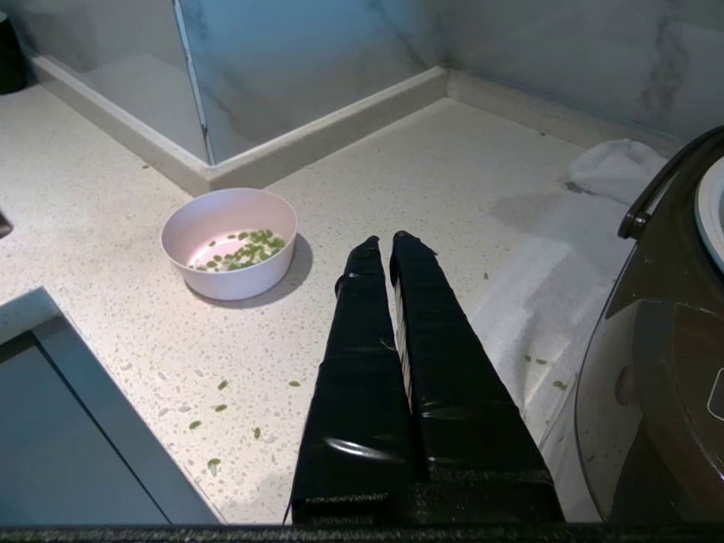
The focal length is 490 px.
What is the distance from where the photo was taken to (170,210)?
0.511 meters

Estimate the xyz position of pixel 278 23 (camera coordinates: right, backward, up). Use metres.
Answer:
(-0.083, -0.474, 0.244)

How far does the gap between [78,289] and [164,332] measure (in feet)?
0.337

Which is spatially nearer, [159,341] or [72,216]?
[159,341]

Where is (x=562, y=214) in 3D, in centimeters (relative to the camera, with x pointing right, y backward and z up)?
(20.7, -50.3, 5.9)

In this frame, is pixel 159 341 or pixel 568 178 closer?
pixel 159 341

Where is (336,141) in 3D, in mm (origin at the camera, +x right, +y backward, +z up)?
(-33, -597, 160)

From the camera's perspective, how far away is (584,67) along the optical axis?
1.934 feet

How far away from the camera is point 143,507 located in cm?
71.8

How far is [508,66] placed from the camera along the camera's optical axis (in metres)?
0.655

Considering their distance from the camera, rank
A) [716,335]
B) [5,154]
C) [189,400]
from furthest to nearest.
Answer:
[5,154] > [189,400] > [716,335]

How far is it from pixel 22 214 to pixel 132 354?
0.830ft

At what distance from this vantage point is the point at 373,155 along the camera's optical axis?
59.8cm

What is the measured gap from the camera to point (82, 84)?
25.10 inches

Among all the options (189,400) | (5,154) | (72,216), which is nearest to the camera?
(189,400)

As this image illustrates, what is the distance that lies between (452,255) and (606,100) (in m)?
0.313

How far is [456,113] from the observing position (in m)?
0.686

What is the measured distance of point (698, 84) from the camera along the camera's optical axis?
51.9cm

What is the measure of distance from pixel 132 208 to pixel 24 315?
5.85 inches

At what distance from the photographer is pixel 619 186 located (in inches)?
20.00

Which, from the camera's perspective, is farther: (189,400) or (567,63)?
(567,63)

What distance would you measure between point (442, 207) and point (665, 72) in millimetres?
291

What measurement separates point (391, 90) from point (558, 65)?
0.693 feet
